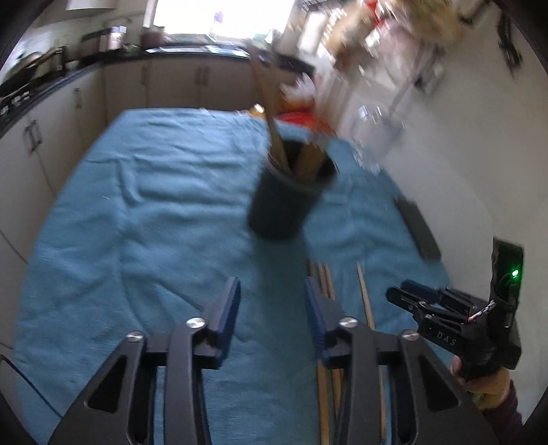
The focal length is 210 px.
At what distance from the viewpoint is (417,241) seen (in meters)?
0.35

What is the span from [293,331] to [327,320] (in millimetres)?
129

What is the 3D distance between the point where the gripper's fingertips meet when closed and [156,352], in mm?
83

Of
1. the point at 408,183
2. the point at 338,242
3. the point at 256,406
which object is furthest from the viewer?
the point at 408,183

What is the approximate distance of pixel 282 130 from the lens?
1.556 ft

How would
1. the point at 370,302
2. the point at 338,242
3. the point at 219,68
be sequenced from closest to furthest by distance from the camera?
the point at 370,302 → the point at 338,242 → the point at 219,68

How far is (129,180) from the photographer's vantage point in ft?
0.81

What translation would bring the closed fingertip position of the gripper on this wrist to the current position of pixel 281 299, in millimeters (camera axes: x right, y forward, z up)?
(9, 81, -40)

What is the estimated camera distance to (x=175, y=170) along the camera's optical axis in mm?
285

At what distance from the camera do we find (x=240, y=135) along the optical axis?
0.40 meters

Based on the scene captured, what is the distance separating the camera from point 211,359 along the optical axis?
6.4 centimetres

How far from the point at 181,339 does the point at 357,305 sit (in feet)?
0.73

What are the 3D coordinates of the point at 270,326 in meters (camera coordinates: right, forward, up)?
(-0.002, 0.190, -0.096)

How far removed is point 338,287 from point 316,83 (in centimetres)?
130.4

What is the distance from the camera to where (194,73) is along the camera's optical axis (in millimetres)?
994

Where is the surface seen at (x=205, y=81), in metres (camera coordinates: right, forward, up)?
(-0.430, 1.056, 0.938)

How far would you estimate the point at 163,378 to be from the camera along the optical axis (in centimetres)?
12.7

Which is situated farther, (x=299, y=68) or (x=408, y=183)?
(x=299, y=68)

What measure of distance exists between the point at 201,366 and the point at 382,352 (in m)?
0.07

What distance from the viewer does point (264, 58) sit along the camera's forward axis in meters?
1.13

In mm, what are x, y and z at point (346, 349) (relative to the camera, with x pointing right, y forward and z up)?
(29, 69, -47)

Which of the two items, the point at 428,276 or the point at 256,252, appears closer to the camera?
the point at 256,252

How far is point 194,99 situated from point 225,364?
1470 millimetres

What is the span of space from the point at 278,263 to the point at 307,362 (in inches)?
4.55

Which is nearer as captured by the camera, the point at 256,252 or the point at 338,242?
the point at 256,252

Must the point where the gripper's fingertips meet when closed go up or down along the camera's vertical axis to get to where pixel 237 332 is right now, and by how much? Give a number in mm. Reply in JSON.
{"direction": "down", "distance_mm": 63}

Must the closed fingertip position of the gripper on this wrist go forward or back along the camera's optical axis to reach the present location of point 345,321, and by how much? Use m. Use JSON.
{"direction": "back", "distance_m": 0.051}
